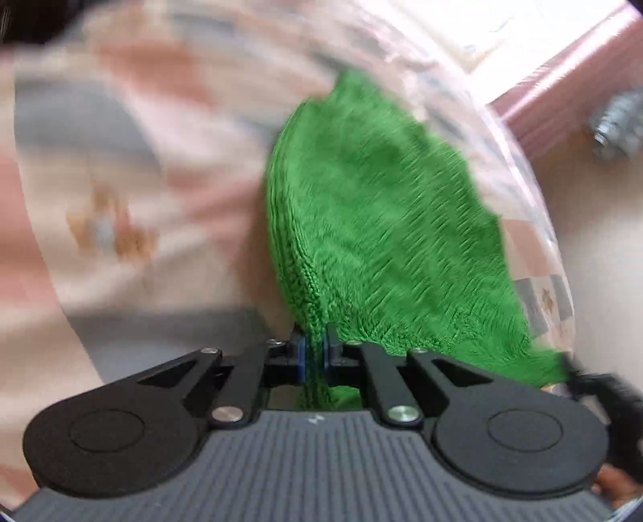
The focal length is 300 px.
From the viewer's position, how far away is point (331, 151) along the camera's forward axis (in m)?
0.309

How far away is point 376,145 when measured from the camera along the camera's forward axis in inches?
14.12

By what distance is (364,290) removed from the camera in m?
0.245

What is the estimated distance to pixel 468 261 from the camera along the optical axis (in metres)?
0.347

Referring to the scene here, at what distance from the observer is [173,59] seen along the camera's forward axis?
0.885 feet

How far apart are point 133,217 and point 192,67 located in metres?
0.223

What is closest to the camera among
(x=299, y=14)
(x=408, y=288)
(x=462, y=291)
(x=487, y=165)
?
(x=408, y=288)

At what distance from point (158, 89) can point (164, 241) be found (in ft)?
0.577

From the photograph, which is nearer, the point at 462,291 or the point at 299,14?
the point at 462,291

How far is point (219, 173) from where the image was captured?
23.9cm

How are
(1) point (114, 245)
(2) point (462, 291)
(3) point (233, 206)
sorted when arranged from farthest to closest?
(2) point (462, 291) → (3) point (233, 206) → (1) point (114, 245)

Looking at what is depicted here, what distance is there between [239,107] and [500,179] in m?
0.598

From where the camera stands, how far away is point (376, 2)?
1.306m

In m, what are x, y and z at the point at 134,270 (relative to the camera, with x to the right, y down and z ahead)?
(-0.119, 0.009, 0.169)

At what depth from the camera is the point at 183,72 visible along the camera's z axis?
273mm

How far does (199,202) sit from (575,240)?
7.091 feet

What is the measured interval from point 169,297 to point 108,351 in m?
0.056

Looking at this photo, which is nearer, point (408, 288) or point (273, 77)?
point (408, 288)

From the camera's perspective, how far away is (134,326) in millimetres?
159

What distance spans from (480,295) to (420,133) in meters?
0.271

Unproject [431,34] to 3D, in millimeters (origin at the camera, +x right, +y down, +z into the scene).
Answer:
(922, -1796, 1795)

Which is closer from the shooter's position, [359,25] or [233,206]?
[233,206]

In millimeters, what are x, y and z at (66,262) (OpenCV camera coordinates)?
(-160, 4, 142)
